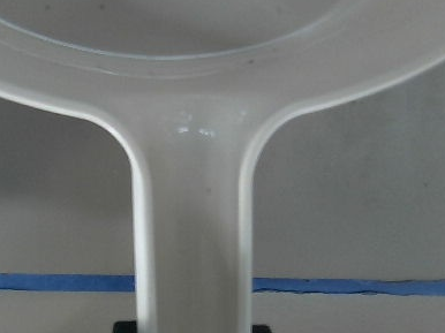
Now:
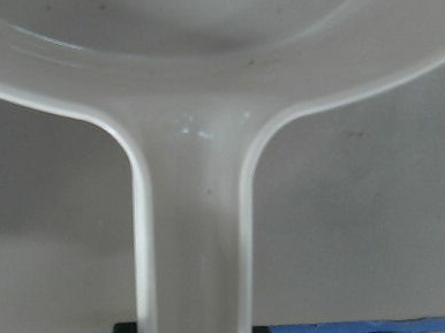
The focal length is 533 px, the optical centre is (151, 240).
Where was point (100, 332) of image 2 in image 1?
[112, 274]
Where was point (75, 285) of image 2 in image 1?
[90, 228]
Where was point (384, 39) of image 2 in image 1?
[364, 3]
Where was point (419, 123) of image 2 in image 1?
[408, 95]
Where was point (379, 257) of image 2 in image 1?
[369, 219]
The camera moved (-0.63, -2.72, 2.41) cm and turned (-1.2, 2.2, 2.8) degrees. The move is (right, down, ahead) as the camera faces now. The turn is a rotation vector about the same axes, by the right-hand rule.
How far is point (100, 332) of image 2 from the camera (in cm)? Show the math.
In image 1: (112, 274)
Lens distortion: small
Without the rotation = (112, 274) rotated by (1.2, -2.2, -2.8) degrees = (93, 265)
Disparity in y = 265 - 332 = -67 px
Pixels from centre = 265 - 240 = 25 px
Depth = (focal length * move down - pixels from centre * move ahead) / disparity = (533 * (-2.72) - 25 * 2.41) / (-67) = (-1449.76 - 60.25) / (-67) = -1510.01 / (-67) = 22.5 cm
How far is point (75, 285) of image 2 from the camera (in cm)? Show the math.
In image 1: (90, 228)
Lens distortion: small
Without the rotation = (90, 228) rotated by (1.2, -2.2, -2.8) degrees = (68, 220)
Disparity in y = 220 - 285 = -65 px
Pixels from centre = 220 - 240 = -20 px
Depth = (focal length * move down - pixels from centre * move ahead) / disparity = (533 * (-2.72) - (-20) * 2.41) / (-65) = (-1449.76 - (-48.2)) / (-65) = -1401.56 / (-65) = 21.6 cm
